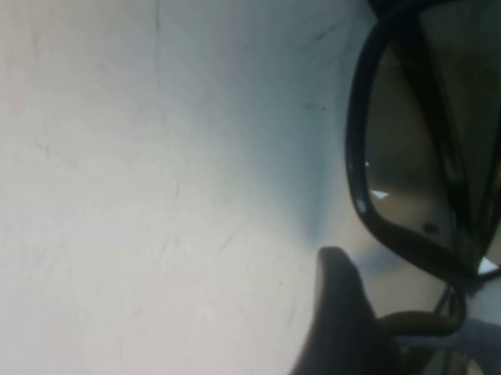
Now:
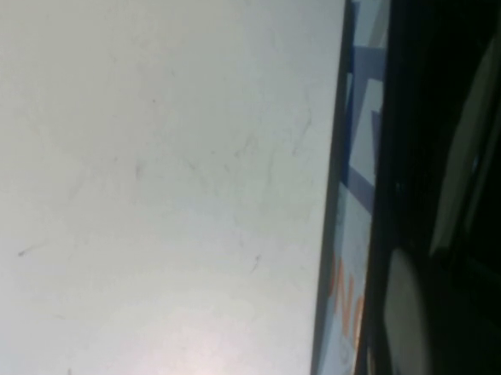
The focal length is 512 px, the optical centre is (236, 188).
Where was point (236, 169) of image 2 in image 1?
out of view
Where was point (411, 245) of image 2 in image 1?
moved
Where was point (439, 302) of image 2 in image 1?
on the gripper
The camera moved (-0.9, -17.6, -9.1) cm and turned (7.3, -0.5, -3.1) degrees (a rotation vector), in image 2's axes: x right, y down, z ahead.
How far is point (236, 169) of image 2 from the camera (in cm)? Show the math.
Same point in image 1: out of view, so can't triangulate
Estimated depth ≈ 15.9 cm
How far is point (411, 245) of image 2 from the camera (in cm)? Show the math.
Same point in image 1: it moved, so can't triangulate
Estimated depth ≈ 13.0 cm
